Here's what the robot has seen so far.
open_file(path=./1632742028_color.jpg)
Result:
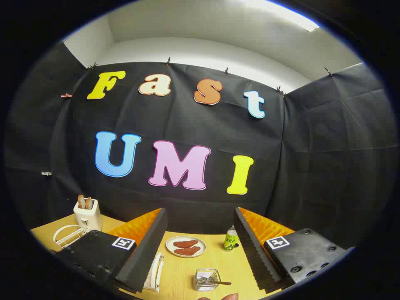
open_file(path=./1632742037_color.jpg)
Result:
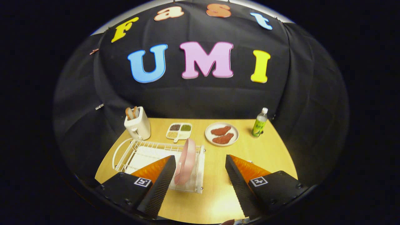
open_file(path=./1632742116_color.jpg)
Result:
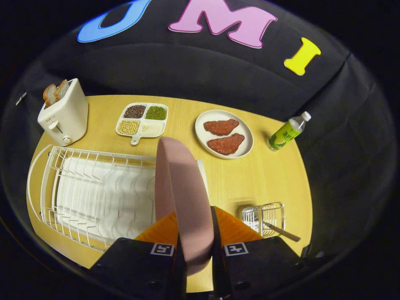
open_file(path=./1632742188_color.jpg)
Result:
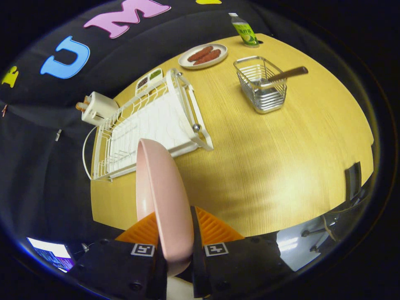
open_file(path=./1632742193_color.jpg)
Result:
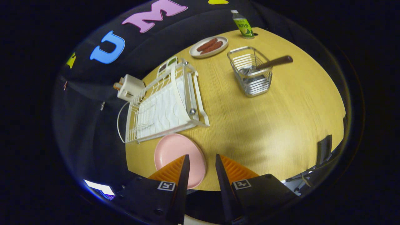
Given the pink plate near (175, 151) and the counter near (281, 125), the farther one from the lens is the pink plate.
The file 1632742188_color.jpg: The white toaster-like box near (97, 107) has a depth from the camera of 40.6 centimetres.
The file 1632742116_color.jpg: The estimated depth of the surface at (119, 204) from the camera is 24.0 centimetres.
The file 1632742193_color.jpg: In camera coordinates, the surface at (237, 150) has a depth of 21.9 centimetres.
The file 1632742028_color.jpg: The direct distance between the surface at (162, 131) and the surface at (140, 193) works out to 45.0 centimetres.
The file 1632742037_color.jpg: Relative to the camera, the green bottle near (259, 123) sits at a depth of 47.3 centimetres.
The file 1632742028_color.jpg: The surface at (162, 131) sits 79.3 centimetres from the camera.
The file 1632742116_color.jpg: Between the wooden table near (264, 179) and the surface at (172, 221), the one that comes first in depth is the surface at (172, 221).
